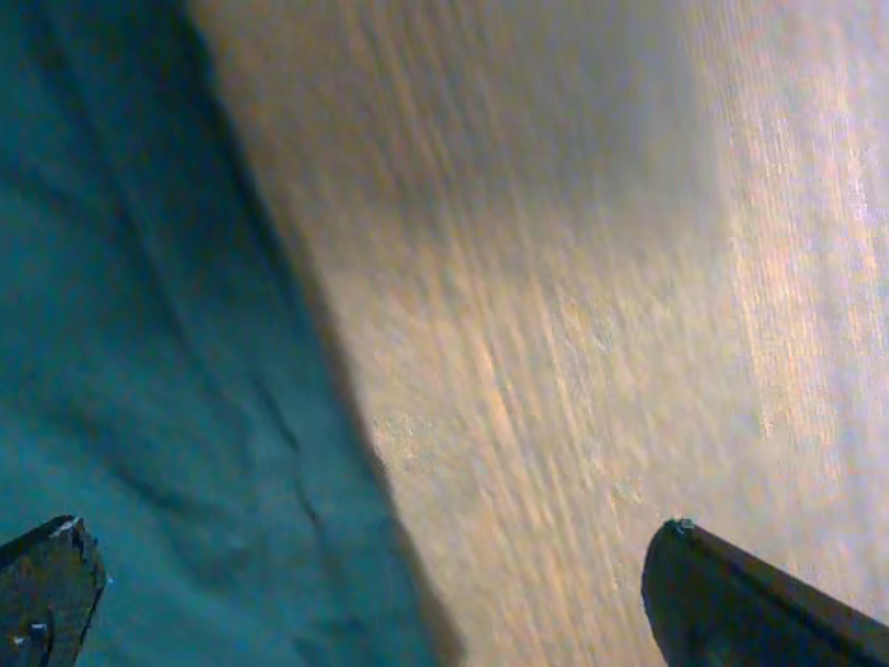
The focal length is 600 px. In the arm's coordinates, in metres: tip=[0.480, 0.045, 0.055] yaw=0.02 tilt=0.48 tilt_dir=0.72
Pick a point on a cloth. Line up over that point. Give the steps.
Cloth: pixel (54, 360)
Going straight down, the gripper lands at: (280, 441)
Error right in the picture ≈ -0.050 m
Error up in the picture ≈ 0.024 m
Picture right, in the arm's axes = (cos(yaw), sin(yaw)) = (cos(0.02), sin(0.02)) = (1.000, 0.020)
Picture up, in the arm's axes = (-sin(yaw), cos(yaw)) = (-0.020, 1.000)
Move = error right · picture right + error up · picture up = -0.050 · (1.000, 0.020) + 0.024 · (-0.020, 1.000) = (-0.050, 0.023) m
Target = tip + move = (0.480, 0.045) + (-0.050, 0.023) = (0.430, 0.068) m
Length of the move = √((-0.050)² + 0.023²) = 0.055 m
Already lined up (within 0.02 m)? 0.055 ≥ 0.02, so no
